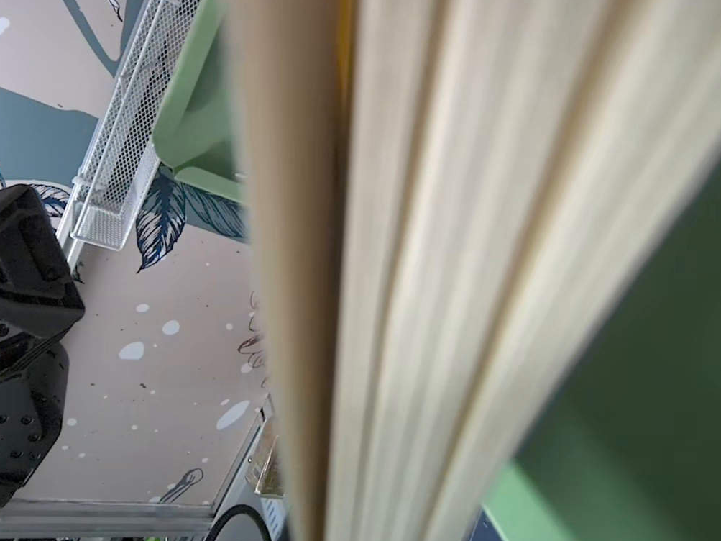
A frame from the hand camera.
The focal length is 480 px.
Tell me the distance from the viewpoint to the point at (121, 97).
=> 506mm
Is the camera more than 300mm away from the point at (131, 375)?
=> Yes
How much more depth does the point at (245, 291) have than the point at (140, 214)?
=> 111mm
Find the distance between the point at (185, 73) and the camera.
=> 194mm
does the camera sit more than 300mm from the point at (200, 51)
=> No
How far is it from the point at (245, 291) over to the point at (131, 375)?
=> 200mm
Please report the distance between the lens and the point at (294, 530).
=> 67mm
